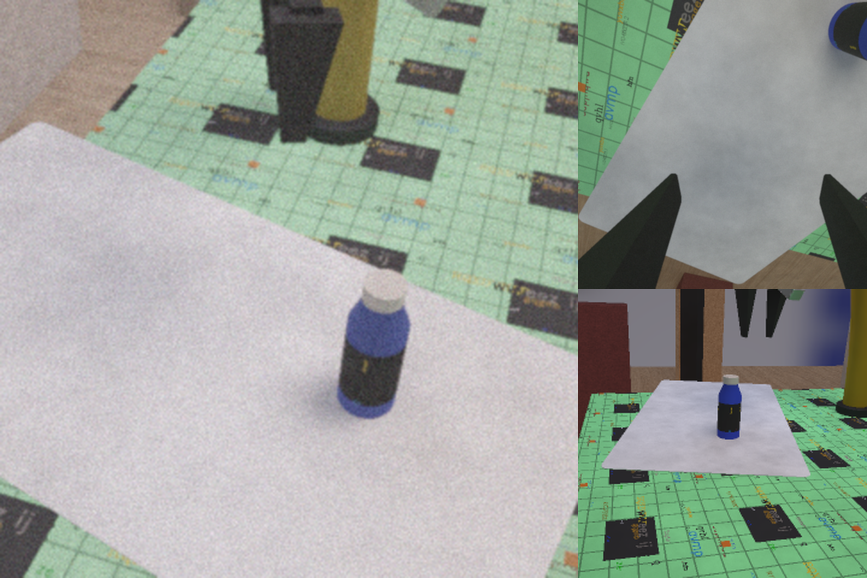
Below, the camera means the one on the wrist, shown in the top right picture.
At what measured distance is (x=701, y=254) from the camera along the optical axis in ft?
1.434

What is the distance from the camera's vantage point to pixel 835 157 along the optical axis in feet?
1.013

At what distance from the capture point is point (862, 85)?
25.6cm

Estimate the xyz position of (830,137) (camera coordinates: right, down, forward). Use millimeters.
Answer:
(147, -9, 294)

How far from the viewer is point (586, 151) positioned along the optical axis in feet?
1.089

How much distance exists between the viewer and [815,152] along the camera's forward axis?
1.008 ft

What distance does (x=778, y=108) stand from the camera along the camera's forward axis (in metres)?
0.278

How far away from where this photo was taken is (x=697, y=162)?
1.079ft

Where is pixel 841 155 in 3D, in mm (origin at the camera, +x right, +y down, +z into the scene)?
(169, 16, 307)

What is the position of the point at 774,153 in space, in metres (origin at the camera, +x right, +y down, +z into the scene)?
(0.074, 0.013, 0.313)

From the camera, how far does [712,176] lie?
0.340 m

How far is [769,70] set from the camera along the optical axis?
25.6 centimetres
